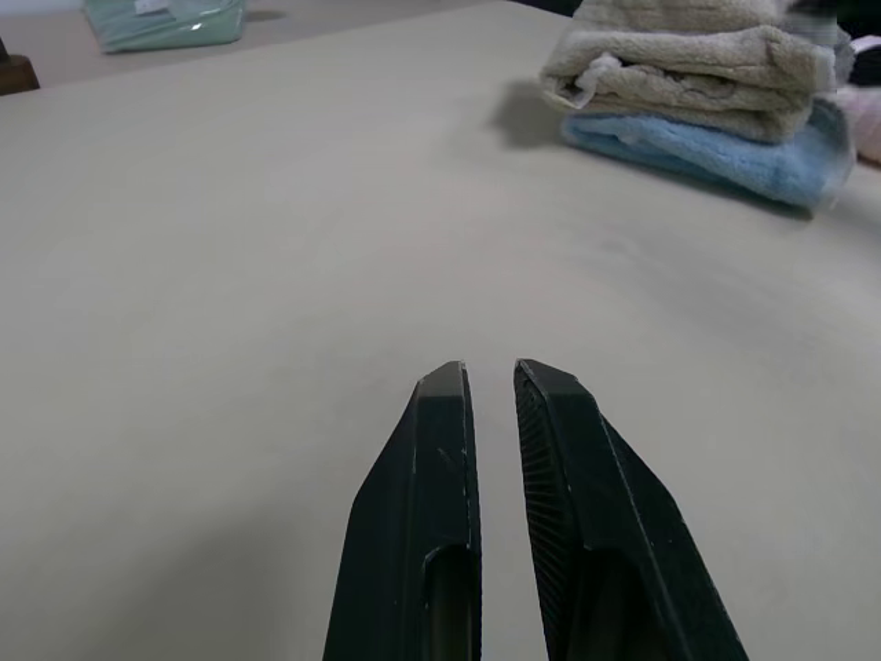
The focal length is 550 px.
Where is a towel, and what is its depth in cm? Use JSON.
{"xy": [628, 55], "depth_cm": 31.9}
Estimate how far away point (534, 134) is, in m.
0.36
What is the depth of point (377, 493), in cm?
6.6
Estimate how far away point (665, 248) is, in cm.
26.8
